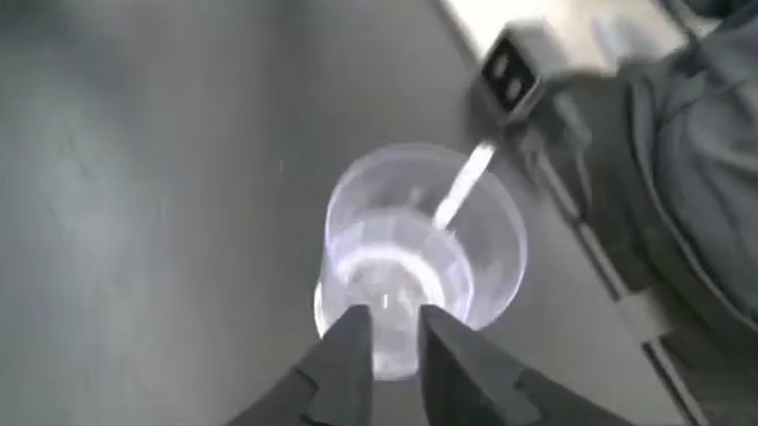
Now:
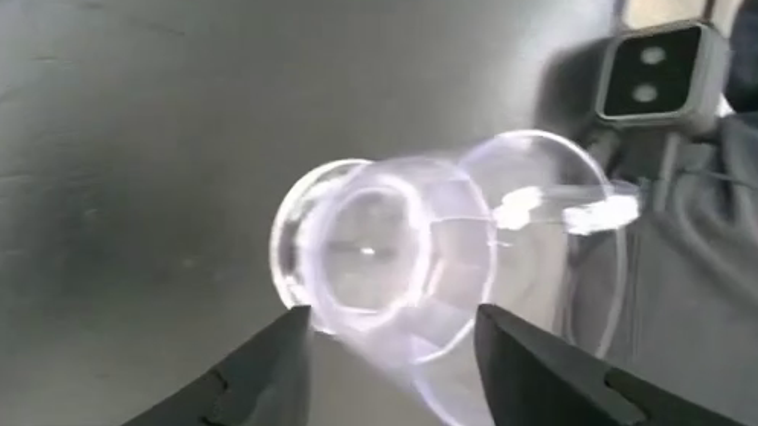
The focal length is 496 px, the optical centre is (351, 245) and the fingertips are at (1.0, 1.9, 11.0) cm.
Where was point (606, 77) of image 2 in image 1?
[489, 96]
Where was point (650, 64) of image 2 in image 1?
[501, 74]
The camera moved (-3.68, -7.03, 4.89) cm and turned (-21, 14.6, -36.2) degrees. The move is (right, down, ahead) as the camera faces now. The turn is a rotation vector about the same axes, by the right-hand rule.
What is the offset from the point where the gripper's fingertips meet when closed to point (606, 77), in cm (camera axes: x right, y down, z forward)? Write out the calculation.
Match in image 1: (489, 96)
Lens distortion: small
Without the rotation = (489, 96) rotated by (21, -14.6, 36.2) degrees = (502, -16)
Shift in x = 502 - 606 = -104 px
Pixels from centre = 502 - 351 = 151 px
Depth = (focal length * move right - pixels from centre * move ahead) / shift = (496 * (-3.68) - 151 * 4.89) / (-104) = (-1825.28 - 738.39) / (-104) = -2563.67 / (-104) = 24.7 cm
Right of the camera: about 12.8 cm
Down from the camera: about -8.5 cm
Offset = (right, down, depth) - fingertips = (12.8, -8.5, 24.7) - (1.0, 1.9, 11.0) = (11.8, -10.4, 13.7) cm
Between the fingers? no
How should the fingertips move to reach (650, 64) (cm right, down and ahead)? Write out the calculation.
Match in image 1: (501, 74)
Lens distortion: small
Without the rotation = (501, 74) rotated by (21, -14.6, 36.2) degrees = (528, -28)
Shift in x = 528 - 650 = -122 px
Pixels from centre = 528 - 351 = 177 px
Depth = (focal length * move right - pixels from centre * move ahead) / shift = (496 * (-3.68) - 177 * 4.89) / (-122) = (-1825.28 - 865.53) / (-122) = -2690.81 / (-122) = 22.1 cm
Right of the camera: about 13.5 cm
Down from the camera: about -8.1 cm
Offset = (right, down, depth) - fingertips = (13.5, -8.1, 22.1) - (1.0, 1.9, 11.0) = (12.5, -10.0, 11.1) cm
Between the fingers? no
